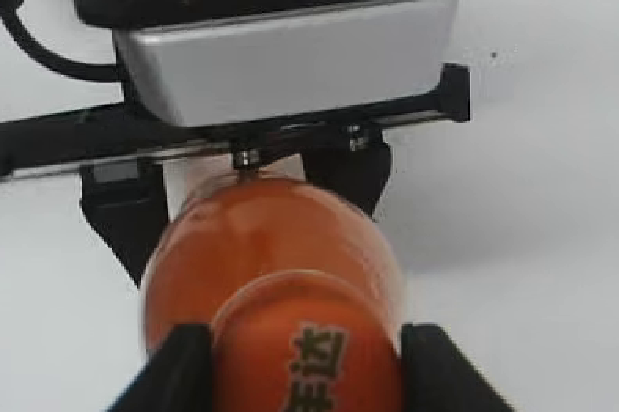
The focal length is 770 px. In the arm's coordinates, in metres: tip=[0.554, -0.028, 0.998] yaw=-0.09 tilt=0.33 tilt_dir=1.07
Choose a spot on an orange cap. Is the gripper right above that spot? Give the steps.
Orange cap: at (308, 401)
Where the gripper would land: (308, 382)
Error right in the picture ≈ -0.002 m
Error up in the picture ≈ 0.003 m
Picture right, in the arm's axes = (cos(yaw), sin(yaw)) = (cos(-0.09), sin(-0.09)) = (0.996, -0.090)
Picture up, in the arm's axes = (-sin(yaw), cos(yaw)) = (0.090, 0.996)
Move = error right · picture right + error up · picture up = -0.002 · (0.996, -0.090) + 0.003 · (0.090, 0.996) = (-0.002, 0.003) m
Target = tip + move = (0.554, -0.028) + (-0.002, 0.003) = (0.552, -0.025) m
Distance to move = √((-0.002)² + 0.003²) = 0.004 m
Lined up (within 0.02 m)? 0.004 < 0.02, so yes
